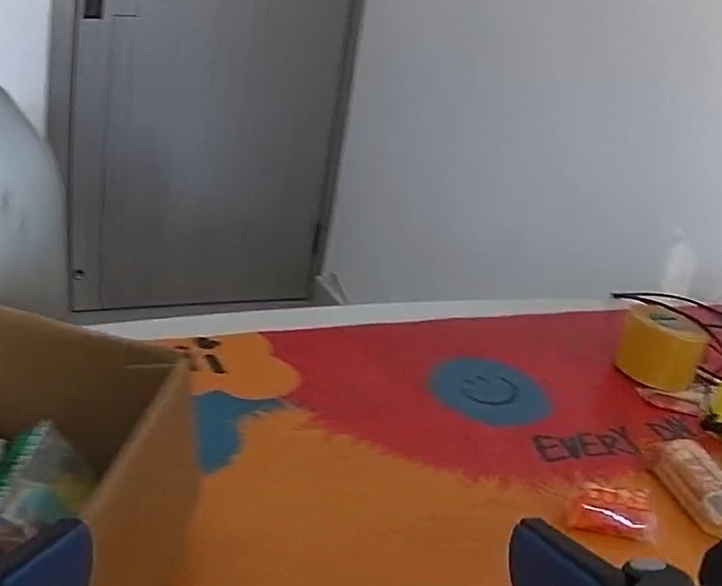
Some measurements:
Question: ok so the surface at (413, 407) and the surface at (177, 73), which one is further away from the camera in this shot
Answer: the surface at (177, 73)

Question: ok so the surface at (476, 90) and the surface at (635, 77), which one is further away from the camera in this shot
Answer: the surface at (476, 90)

Question: ok so the surface at (13, 243) and the surface at (655, 357), which one is further away from the camera in this shot
Answer: the surface at (13, 243)

Question: The surface at (413, 407) is how far from the surface at (13, 243)? A rough figure will do.
Answer: 623 mm

